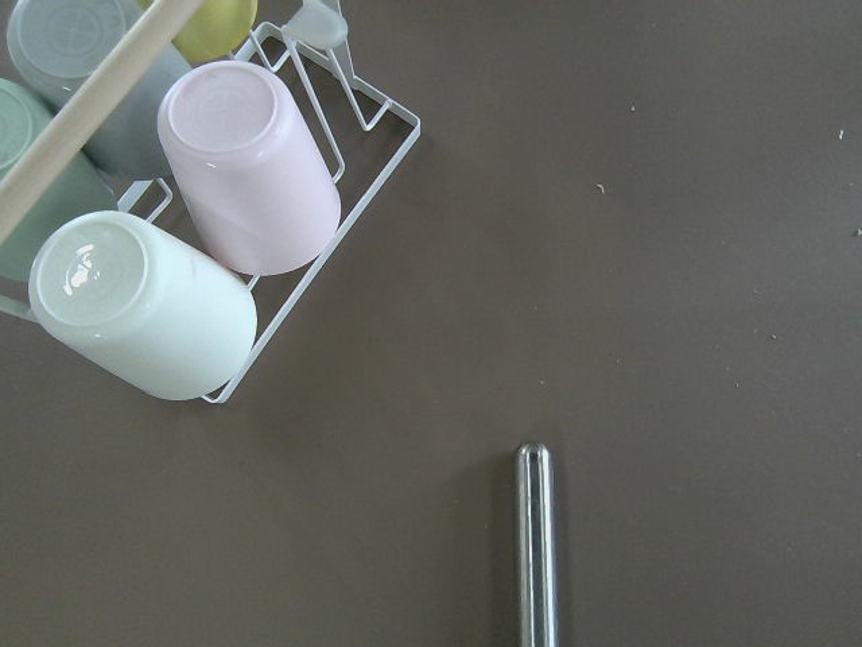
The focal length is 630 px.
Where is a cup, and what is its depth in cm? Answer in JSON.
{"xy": [124, 293], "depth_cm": 24.4}
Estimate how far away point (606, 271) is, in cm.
41.9
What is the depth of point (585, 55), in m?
0.445
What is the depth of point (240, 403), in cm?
40.2
